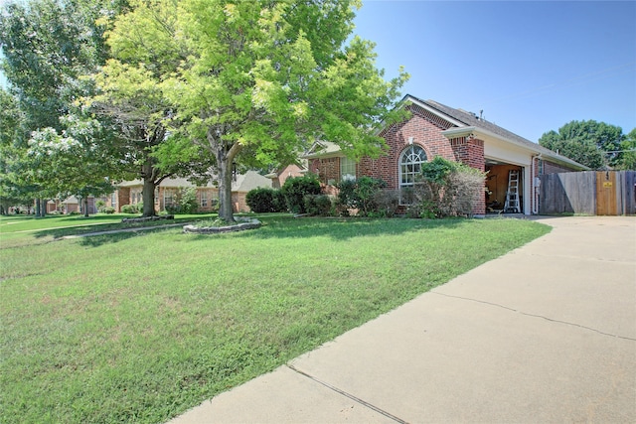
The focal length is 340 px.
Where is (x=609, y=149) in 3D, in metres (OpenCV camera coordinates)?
(43.79, -9.40, 50.38)

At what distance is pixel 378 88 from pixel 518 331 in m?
9.19

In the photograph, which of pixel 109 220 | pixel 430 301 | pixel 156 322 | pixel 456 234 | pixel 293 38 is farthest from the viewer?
pixel 109 220

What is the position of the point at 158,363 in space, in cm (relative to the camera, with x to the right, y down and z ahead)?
(-127, 121, 268)

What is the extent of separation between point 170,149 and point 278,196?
44.1 feet

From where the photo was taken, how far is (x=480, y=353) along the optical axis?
2.85 m

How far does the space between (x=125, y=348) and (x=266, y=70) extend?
298 inches

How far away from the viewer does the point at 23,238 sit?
12.9 m

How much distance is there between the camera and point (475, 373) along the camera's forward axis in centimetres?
255

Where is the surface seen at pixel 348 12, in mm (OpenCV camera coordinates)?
(1105, -7284, 12234)

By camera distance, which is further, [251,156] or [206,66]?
[251,156]

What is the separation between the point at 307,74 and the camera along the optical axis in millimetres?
9664

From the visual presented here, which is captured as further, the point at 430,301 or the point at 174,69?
the point at 174,69

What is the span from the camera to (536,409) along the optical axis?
2.14m

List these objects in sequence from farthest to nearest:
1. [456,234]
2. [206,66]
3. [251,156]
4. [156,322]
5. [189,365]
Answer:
[251,156]
[206,66]
[456,234]
[156,322]
[189,365]

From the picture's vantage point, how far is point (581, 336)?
311cm

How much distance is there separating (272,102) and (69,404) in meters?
7.37

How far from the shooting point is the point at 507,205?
17.9 meters

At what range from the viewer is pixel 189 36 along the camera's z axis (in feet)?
32.3

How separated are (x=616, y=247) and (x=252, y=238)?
7802 millimetres

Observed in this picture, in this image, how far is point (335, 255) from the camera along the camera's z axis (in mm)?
6004

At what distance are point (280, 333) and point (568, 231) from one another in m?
9.10

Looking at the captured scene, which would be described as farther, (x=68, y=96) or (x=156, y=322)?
(x=68, y=96)
